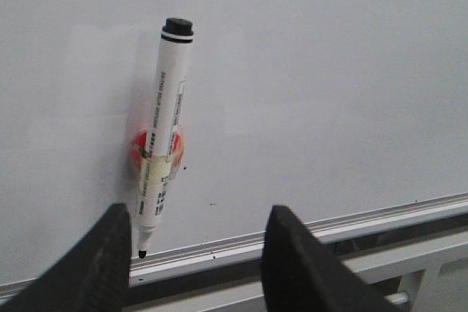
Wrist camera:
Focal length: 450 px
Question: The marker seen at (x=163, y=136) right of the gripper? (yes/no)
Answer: No

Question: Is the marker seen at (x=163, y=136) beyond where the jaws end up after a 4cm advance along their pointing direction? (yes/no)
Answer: Yes

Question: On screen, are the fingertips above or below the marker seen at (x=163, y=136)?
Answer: Below

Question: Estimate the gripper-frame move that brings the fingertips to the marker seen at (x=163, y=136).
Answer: 1.7cm to the left / 2.1cm down / 10.9cm forward

